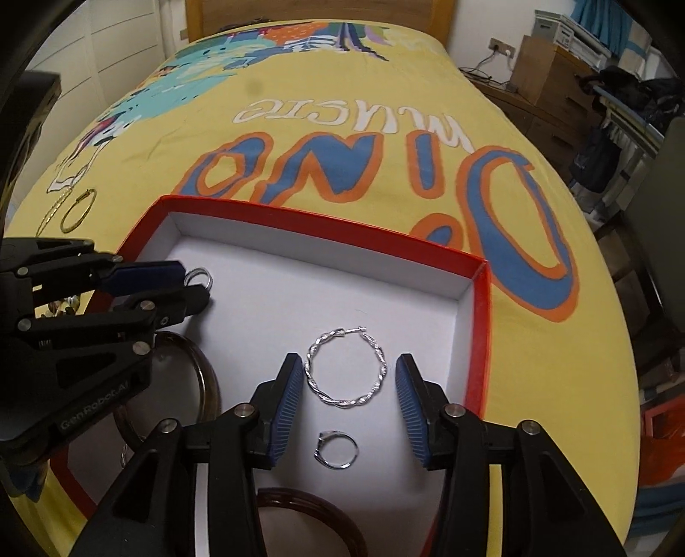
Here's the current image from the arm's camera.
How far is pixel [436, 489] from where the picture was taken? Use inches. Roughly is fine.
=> I'd say 4 in.
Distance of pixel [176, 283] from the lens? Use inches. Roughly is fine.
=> 5 in, roughly.
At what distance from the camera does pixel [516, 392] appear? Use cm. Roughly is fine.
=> It's 12 cm away.
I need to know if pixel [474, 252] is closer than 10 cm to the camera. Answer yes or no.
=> No.
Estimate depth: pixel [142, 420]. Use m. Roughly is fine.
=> Close to 0.10 m.
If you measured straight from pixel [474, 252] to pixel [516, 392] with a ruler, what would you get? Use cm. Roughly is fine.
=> I'd say 9 cm.
